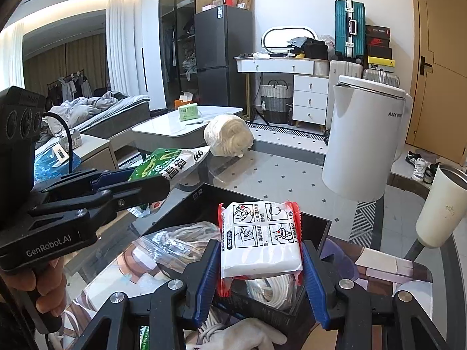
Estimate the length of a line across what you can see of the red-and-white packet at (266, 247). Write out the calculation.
Real span ≈ 4.2 cm
Endpoints: (222, 249), (301, 246)
Apparent span = sqrt((301 - 222)^2 + (249 - 246)^2) = 79 px
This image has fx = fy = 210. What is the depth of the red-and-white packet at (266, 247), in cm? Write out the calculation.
Distance = focal length * real span / apparent span = 210 * 4.2 / 79 = 11.2 cm
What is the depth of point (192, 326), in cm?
6.5
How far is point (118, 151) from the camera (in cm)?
159.1
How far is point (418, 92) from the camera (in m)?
1.480
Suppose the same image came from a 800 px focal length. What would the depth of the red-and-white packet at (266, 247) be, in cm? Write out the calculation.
Distance = focal length * real span / apparent span = 800 * 4.2 / 79 = 42.5 cm
